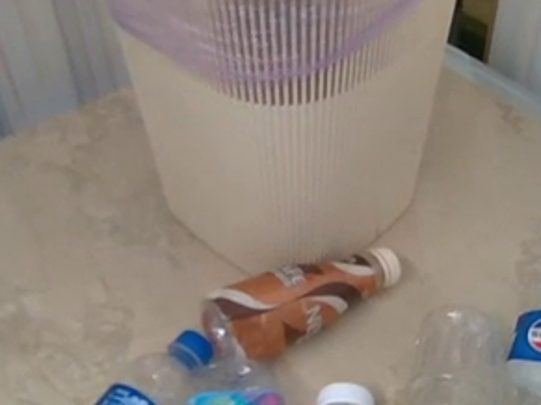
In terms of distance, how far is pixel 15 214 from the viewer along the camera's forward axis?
2.319ft

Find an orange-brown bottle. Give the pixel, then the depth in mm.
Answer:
(290, 300), 546 mm

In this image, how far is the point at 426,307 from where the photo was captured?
60.3 centimetres

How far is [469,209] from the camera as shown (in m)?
0.681

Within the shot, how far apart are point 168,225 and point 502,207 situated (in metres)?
0.311

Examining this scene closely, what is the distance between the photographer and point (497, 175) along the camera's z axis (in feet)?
2.338

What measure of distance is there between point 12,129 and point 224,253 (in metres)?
0.382

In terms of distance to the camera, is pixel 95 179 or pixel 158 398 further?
pixel 95 179

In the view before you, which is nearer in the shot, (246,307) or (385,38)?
(385,38)

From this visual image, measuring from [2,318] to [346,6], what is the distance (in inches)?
15.35

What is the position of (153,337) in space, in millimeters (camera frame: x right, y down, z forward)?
(-95, 109, 594)

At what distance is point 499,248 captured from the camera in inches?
25.38

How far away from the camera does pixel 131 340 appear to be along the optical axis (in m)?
0.592

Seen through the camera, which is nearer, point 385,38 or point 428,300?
point 385,38

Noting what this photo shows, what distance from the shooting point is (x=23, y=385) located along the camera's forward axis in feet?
1.858

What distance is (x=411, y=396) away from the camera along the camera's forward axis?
1.632 feet

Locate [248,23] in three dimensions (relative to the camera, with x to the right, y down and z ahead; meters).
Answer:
(-0.013, -0.106, 0.431)

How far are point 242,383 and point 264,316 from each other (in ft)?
0.173
